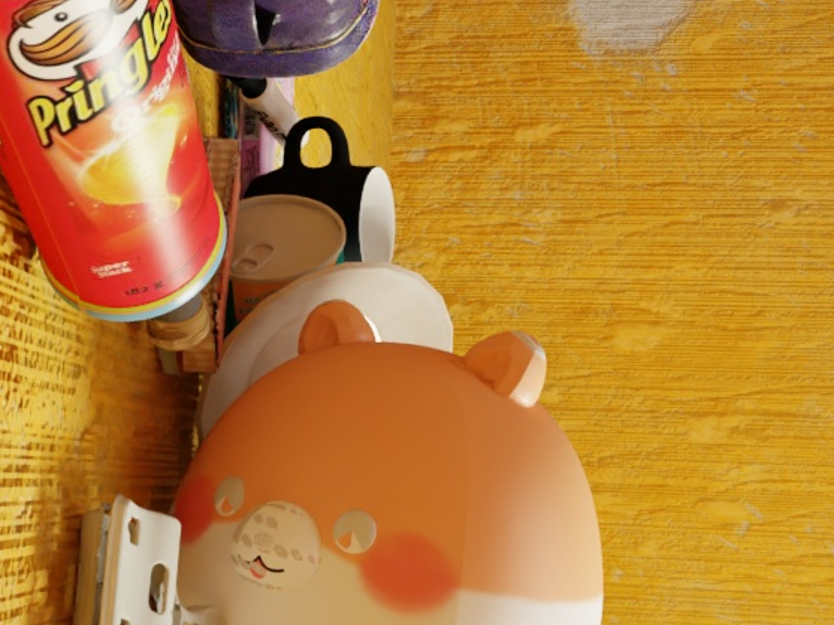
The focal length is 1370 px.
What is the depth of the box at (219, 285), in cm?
86.4
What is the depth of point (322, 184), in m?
0.96
